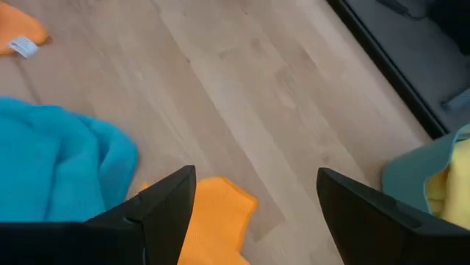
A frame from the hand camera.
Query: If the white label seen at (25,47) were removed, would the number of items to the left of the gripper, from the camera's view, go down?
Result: Yes
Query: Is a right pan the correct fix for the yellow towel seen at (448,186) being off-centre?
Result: Yes
